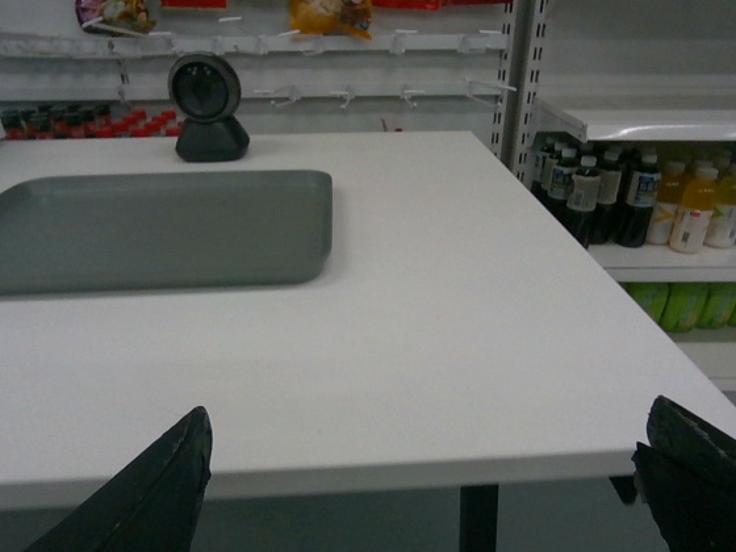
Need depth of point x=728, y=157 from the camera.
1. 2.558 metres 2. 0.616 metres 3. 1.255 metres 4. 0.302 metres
3

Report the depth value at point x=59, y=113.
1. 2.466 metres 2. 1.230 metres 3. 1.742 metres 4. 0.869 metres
2

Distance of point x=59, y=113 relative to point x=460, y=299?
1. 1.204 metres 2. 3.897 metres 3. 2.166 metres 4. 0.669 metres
1

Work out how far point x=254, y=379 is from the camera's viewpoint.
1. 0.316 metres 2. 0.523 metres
1

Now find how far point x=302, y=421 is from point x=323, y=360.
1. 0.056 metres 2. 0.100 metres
1

